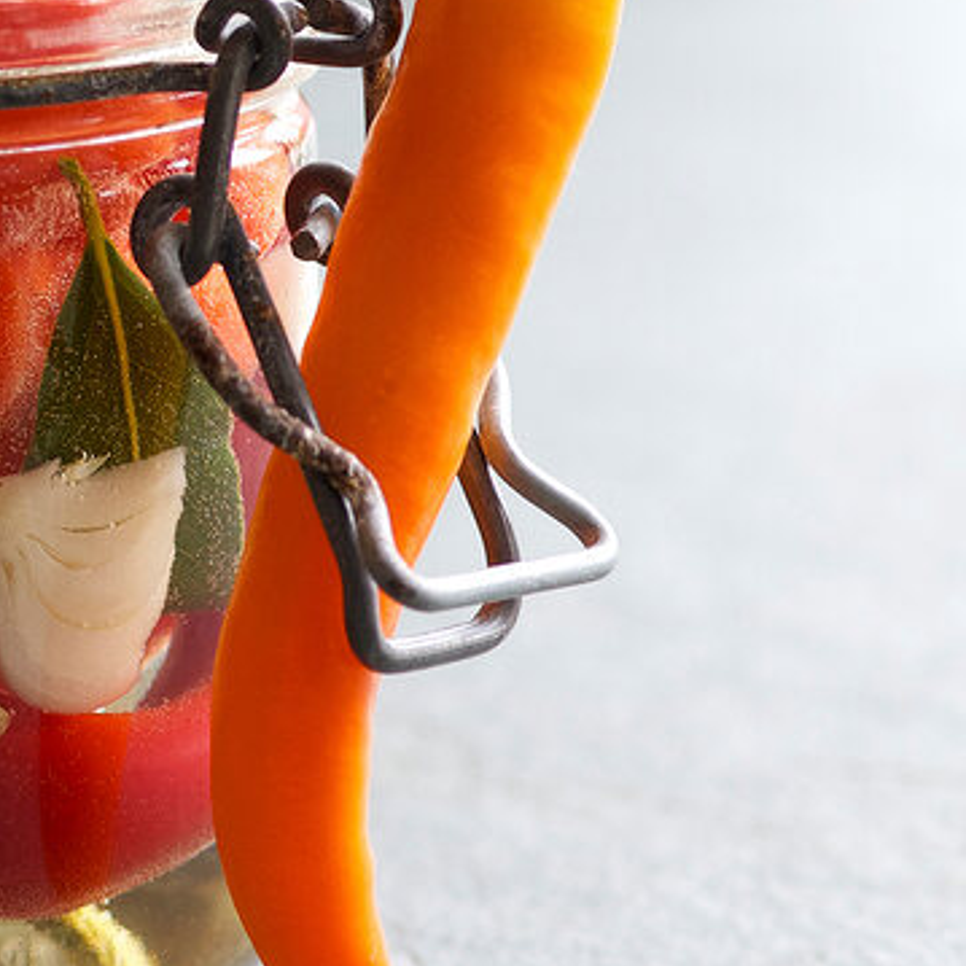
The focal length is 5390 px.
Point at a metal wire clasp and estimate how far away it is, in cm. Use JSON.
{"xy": [278, 394], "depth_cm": 38.4}
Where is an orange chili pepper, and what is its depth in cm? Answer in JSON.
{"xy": [450, 192], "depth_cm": 38.7}
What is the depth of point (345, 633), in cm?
38.8
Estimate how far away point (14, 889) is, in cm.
39.4
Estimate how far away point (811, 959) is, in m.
0.43
